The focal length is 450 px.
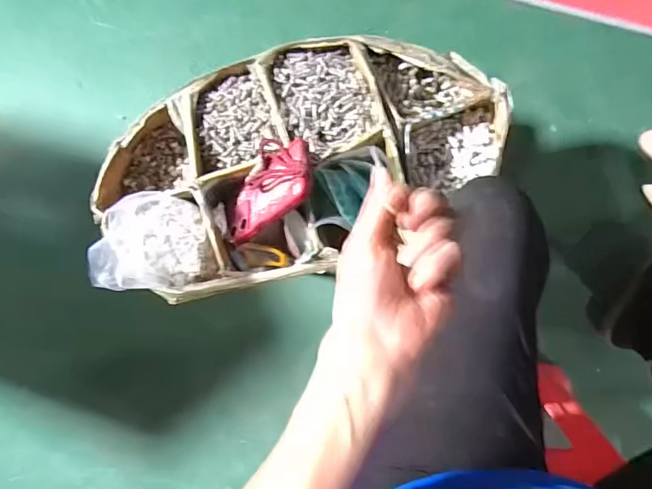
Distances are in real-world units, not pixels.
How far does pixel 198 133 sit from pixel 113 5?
34.97 inches

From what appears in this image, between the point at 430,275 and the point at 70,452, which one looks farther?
the point at 70,452

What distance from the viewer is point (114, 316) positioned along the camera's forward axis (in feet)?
4.01

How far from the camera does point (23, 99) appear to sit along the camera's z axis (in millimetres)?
1189

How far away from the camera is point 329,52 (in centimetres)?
59.5

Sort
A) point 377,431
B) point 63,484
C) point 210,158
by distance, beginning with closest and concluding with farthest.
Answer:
point 377,431, point 210,158, point 63,484

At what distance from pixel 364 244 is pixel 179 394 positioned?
1089 millimetres

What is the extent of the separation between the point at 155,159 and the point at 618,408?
37.37 inches

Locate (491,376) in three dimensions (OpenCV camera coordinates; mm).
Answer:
(152, 121, 418)

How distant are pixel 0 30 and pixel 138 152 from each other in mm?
959

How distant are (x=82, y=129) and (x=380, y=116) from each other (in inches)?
39.43

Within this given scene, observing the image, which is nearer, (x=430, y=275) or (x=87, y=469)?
(x=430, y=275)

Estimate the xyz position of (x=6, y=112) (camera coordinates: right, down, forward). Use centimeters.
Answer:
(-83.1, -34.5, 118.4)

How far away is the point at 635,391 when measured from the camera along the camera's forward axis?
2.793 feet

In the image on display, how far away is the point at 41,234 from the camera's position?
1219 mm

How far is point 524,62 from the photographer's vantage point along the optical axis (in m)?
1.00

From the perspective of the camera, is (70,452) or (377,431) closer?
(377,431)

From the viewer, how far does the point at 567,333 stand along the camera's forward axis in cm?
95.6

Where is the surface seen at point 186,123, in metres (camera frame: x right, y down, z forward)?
(-0.184, -0.160, 0.599)

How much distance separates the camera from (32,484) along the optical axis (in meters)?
1.19

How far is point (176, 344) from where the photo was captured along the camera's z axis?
3.996 ft

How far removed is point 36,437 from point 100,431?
0.16m

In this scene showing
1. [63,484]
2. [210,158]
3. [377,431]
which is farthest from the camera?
[63,484]
